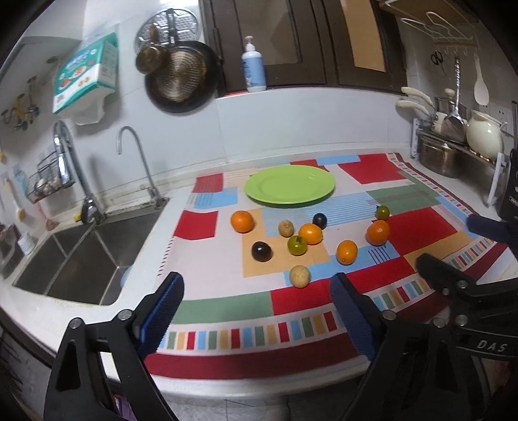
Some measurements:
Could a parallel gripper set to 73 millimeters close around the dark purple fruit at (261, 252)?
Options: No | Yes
Yes
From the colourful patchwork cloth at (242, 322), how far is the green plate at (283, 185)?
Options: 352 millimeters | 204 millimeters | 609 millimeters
352 millimeters
